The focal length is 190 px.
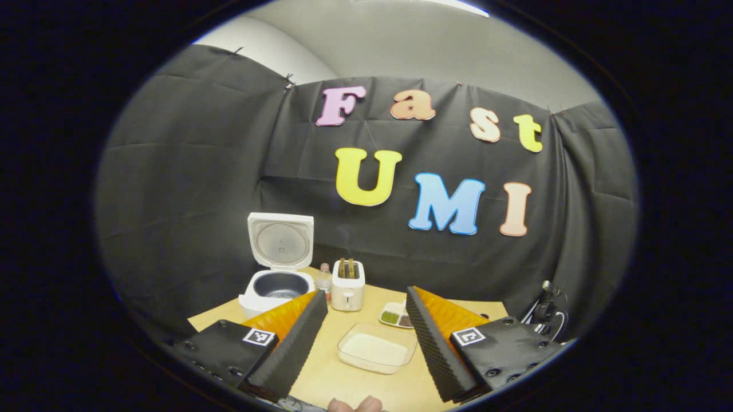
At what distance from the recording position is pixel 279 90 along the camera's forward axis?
3.314ft

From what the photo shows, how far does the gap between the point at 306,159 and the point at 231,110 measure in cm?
62.9

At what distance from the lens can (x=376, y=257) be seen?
0.951 m

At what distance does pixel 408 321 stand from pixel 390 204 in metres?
0.633

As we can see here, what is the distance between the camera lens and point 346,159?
95.7cm

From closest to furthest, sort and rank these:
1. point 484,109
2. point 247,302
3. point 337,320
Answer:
point 247,302
point 337,320
point 484,109

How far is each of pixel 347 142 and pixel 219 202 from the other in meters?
0.823

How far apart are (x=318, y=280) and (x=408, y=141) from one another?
2.853 feet

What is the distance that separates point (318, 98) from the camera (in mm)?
1004

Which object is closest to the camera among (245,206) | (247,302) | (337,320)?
(247,302)

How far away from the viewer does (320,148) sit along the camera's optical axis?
100.0 centimetres

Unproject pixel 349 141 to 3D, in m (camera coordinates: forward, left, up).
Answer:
(0.960, 0.103, 0.432)

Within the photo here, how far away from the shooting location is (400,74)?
33.75 inches

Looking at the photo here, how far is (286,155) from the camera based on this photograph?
1.052m

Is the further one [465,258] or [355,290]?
[465,258]

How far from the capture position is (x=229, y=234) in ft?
2.770

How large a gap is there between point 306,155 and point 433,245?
91.9 centimetres

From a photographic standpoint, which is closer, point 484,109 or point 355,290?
point 355,290

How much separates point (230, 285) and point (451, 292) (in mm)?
1311

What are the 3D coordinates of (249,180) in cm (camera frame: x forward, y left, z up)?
(97.0, 74.8, 20.3)

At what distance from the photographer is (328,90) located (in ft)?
3.219

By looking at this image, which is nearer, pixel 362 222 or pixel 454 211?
pixel 454 211

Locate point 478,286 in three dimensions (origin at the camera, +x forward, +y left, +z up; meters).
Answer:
(0.783, -0.602, -0.484)
